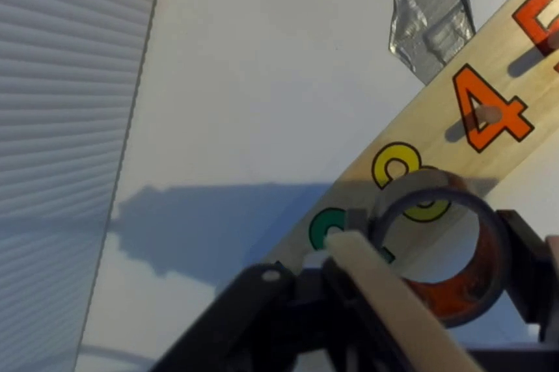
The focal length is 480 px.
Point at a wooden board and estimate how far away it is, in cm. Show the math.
Position in the image: (530, 80)
Edge pixels: (411, 101), (494, 184)
Size in the image = √((494 − 411)² + (184 − 101)²) = 117 px
Physical size ≈ 5.4 cm
Distance from the camera = focal length × physical size / size in the image = 480 × 5.4 / 117 = 22.2 cm
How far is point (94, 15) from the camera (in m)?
0.208
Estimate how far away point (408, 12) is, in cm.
22.2
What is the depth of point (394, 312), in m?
0.093
